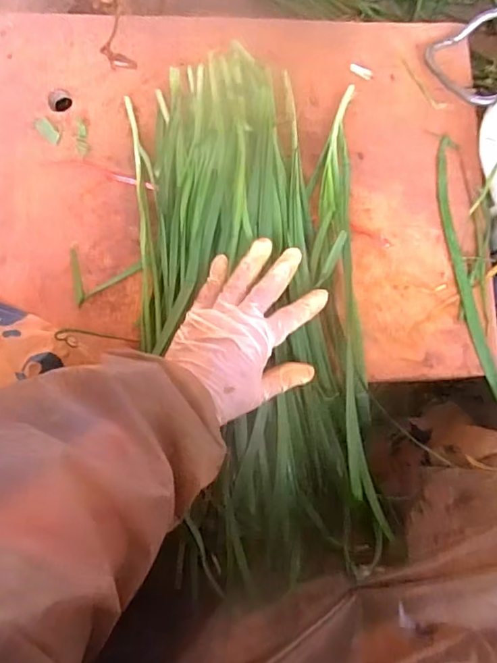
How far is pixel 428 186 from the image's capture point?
521 millimetres

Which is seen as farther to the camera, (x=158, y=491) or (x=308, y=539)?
(x=308, y=539)

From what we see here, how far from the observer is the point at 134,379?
1.108 ft

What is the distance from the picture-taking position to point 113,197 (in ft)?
1.608

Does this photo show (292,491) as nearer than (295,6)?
Yes

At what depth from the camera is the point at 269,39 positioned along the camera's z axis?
1.695ft

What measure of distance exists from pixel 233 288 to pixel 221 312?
0.075 feet

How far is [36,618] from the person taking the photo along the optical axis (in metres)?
0.250

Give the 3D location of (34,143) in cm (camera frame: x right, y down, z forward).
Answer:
(-20.1, -17.6, 49.0)

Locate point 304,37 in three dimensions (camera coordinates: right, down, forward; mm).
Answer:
(57, -295, 523)

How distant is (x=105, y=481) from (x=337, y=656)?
221mm

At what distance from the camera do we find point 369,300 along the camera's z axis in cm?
50.6

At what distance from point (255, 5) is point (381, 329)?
0.679 metres

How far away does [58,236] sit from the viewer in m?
0.479

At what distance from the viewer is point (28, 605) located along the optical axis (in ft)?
0.823

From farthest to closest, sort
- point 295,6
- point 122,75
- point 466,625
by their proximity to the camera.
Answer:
point 295,6, point 122,75, point 466,625

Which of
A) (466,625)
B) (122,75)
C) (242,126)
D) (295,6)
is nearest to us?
(466,625)

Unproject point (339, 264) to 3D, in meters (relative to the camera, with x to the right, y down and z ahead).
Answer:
(0.084, -0.062, 0.484)

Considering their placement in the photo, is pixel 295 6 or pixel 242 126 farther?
pixel 295 6

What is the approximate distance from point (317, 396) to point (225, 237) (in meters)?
0.165

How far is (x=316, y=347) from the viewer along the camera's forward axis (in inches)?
18.85

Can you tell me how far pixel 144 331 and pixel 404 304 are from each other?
249mm

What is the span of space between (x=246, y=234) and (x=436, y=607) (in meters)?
0.326
